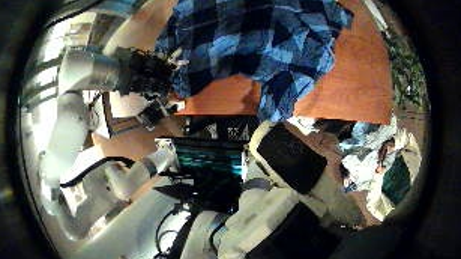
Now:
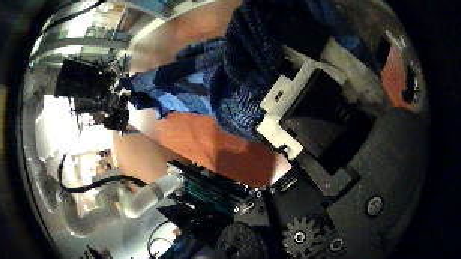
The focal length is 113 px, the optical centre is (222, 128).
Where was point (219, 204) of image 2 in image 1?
[217, 162]
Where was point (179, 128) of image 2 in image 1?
hidden
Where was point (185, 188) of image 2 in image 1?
[179, 160]
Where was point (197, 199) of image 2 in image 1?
[193, 167]
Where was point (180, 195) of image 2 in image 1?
[176, 170]
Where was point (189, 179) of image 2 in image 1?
[181, 146]
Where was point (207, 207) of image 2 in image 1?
[206, 175]
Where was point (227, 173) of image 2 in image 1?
[213, 110]
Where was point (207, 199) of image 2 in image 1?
[204, 162]
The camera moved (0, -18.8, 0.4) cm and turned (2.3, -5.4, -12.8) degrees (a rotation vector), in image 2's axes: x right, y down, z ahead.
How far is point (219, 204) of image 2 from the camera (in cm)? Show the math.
Match in image 1: (217, 162)
Lens distortion: too large to triangulate
Depth by eye ~ 45.7 cm
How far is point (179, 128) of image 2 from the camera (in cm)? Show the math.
Match in image 1: hidden, so can't triangulate
Depth by eye ~ 42.3 cm
